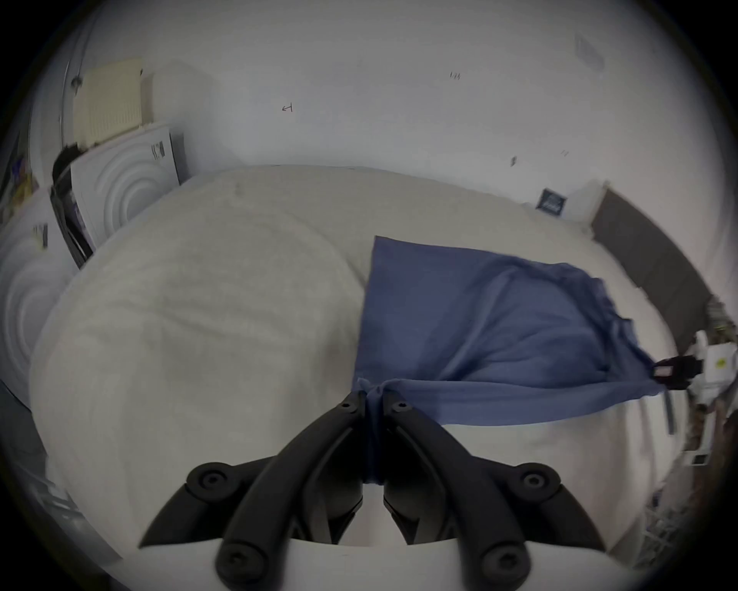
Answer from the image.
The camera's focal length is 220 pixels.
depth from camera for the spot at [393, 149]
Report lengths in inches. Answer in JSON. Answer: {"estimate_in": 30.0}
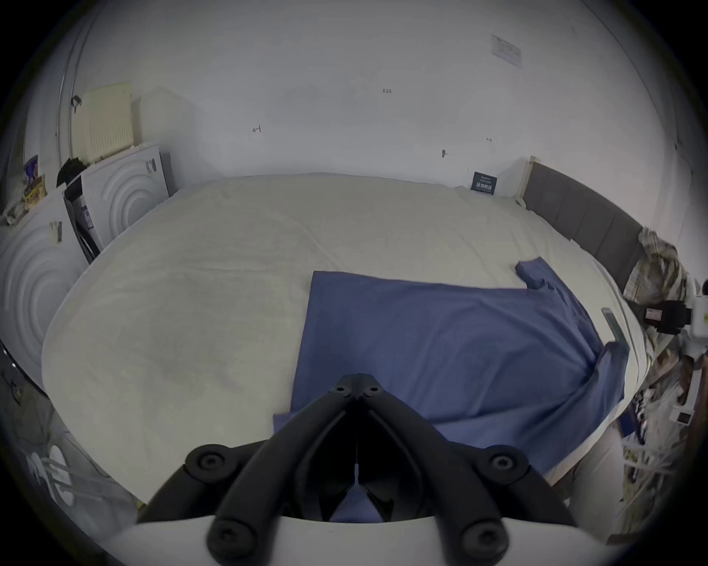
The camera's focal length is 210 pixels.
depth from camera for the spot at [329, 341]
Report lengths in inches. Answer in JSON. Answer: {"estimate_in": 10.0}
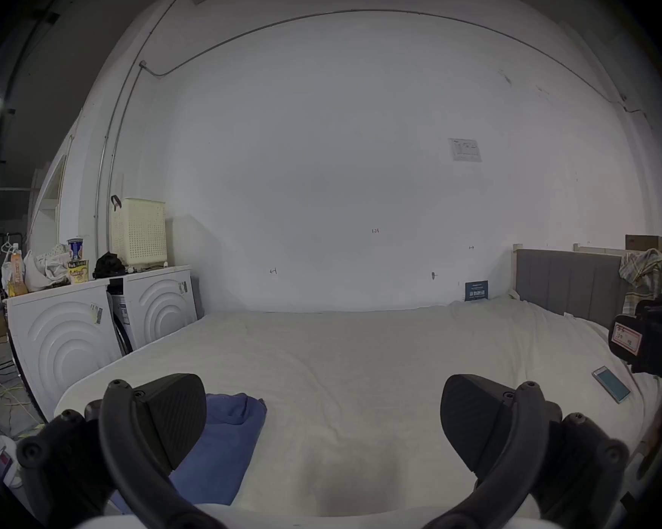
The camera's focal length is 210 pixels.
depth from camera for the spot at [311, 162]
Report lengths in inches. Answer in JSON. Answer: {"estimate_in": 49.3}
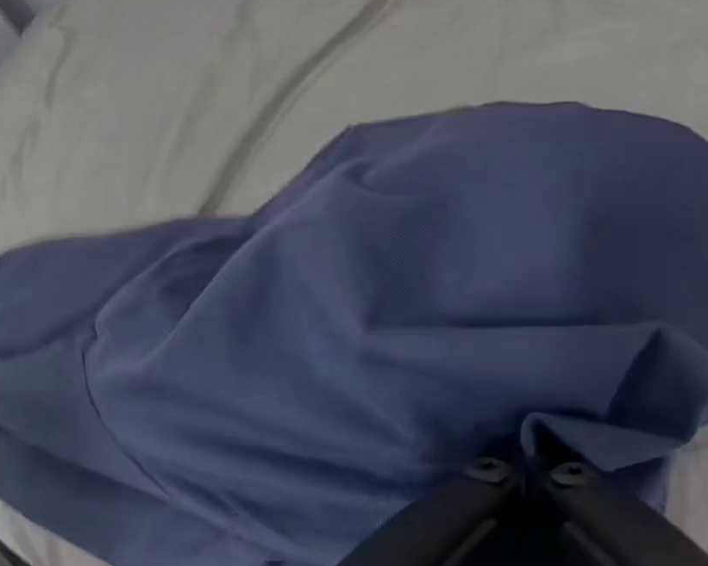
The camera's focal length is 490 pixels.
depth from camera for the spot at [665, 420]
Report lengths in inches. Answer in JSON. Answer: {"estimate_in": 3.8}
